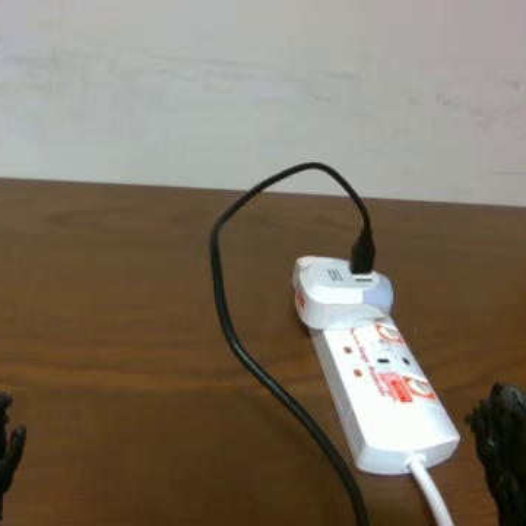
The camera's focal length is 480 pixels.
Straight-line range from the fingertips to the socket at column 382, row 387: 9.1 inches.
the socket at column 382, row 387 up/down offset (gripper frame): Down 5.0 inches.
